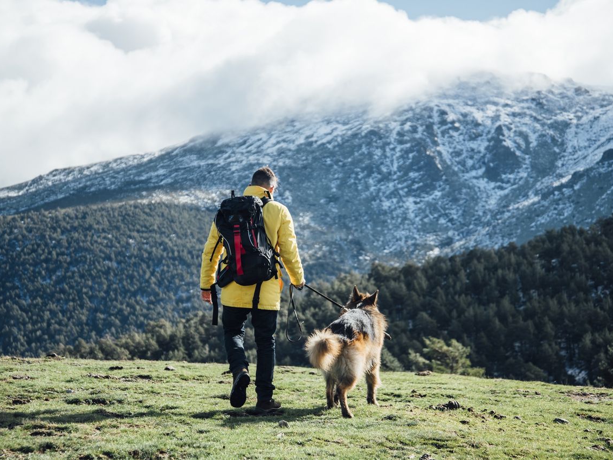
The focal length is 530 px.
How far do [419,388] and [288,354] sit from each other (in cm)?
5756

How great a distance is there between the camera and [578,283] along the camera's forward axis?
72907 millimetres

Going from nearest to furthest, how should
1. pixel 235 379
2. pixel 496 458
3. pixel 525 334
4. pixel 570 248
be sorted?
1. pixel 496 458
2. pixel 235 379
3. pixel 525 334
4. pixel 570 248

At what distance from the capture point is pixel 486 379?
20.0m

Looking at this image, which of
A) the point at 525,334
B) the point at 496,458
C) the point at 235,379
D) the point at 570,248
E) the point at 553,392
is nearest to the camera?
the point at 496,458

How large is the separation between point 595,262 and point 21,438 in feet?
264

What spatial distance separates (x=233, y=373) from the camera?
31.2ft

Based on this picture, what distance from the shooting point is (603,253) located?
7453 cm

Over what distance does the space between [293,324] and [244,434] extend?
68.7 m

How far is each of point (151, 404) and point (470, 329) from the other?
65436mm

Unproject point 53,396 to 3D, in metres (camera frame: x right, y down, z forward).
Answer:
(-5.27, 3.47, 10.90)

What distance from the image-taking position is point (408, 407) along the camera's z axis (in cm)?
1160

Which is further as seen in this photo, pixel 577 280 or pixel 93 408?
pixel 577 280

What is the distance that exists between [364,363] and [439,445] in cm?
279

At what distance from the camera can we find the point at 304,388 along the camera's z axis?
14.0 m

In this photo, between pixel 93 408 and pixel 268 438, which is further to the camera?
pixel 93 408

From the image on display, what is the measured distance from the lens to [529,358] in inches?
2521

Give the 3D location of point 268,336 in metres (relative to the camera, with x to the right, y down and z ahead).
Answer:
(-0.70, 1.96, 9.71)

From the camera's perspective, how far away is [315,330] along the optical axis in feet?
35.4

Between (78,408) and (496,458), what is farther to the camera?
(78,408)

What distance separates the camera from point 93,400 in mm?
10666

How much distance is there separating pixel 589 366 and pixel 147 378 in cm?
5527

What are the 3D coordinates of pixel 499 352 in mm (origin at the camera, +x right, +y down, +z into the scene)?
(23839, 15139, 65464)
